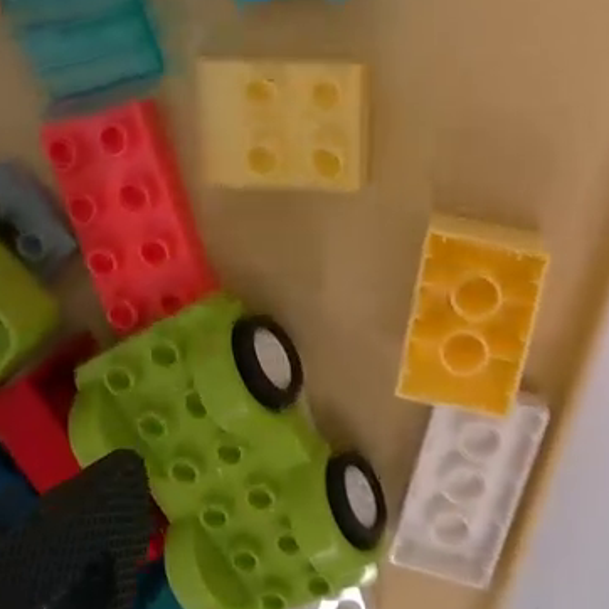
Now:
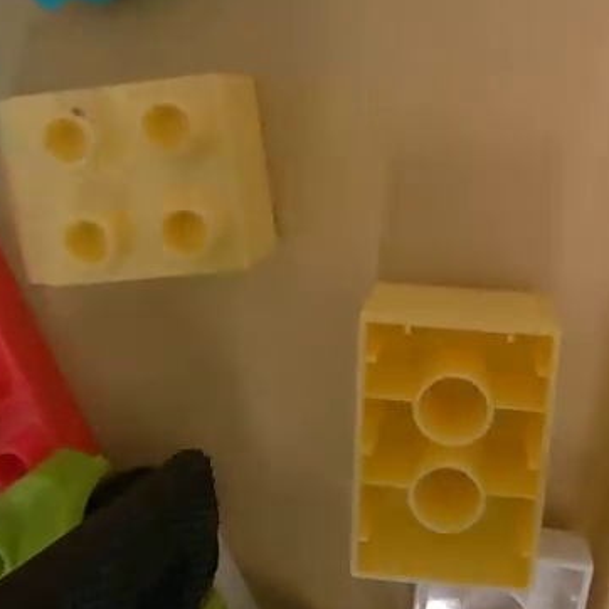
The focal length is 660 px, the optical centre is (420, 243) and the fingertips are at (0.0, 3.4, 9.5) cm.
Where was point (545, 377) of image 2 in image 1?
[537, 284]
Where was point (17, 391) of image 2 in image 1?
[183, 252]
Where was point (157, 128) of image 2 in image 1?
[319, 97]
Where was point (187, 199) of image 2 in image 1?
[330, 144]
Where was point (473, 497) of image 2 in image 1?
[480, 356]
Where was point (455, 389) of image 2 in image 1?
[479, 284]
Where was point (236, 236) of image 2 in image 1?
[357, 170]
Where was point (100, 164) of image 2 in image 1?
[278, 114]
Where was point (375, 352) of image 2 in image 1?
[432, 252]
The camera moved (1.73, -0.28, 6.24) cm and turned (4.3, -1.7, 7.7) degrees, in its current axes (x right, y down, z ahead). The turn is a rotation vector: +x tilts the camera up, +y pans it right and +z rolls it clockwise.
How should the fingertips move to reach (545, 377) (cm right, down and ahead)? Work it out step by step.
Match in image 1: (537, 284)
Lens distortion: small
Without the rotation = (537, 284) rotated by (-4.3, 1.7, -7.7) degrees = (566, 317)
Disparity in y = 317 - 377 = -60 px
Pixels from centre = 317 - 243 = 74 px
Depth = (focal length × move down - pixels from centre × move ahead) / disparity = (660 × (-0.28) - 74 × 6.24) / (-60) = (-184.8 - 461.76) / (-60) = -646.56 / (-60) = 10.8 cm
Right of the camera = (x - centre x) × depth / focal length = (545 - 420) × 10.8 / 660 = 2.0 cm
Down from the camera = (y - centre y) × depth / focal length = (377 - 243) × 10.8 / 660 = 2.2 cm
Offset = (right, down, depth) - fingertips = (2.0, 2.2, 10.8) - (0.0, 3.4, 9.5) = (2.0, -1.2, 1.3) cm
Between the fingers? no
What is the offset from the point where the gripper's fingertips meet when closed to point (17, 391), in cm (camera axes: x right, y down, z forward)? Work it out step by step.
Match in image 1: (183, 252)
Lens distortion: small
Without the rotation = (183, 252) rotated by (-4.3, 1.7, -7.7) degrees = (210, 331)
Disparity in x = 210 - 17 = 193 px
Pixels from centre = 210 - 420 = -210 px
Depth = (focal length × move right - pixels from centre × move ahead) / disparity = (660 × 1.73 - (-210) × 6.24) / 193 = (1141.8 - (-1310.4)) / 193 = 2452.2 / 193 = 12.7 cm
Right of the camera ≈ -7.9 cm
Down from the camera ≈ 2.9 cm
Offset = (right, down, depth) - fingertips = (-7.9, 2.9, 12.7) - (0.0, 3.4, 9.5) = (-7.9, -0.5, 3.2) cm
Between the fingers? no
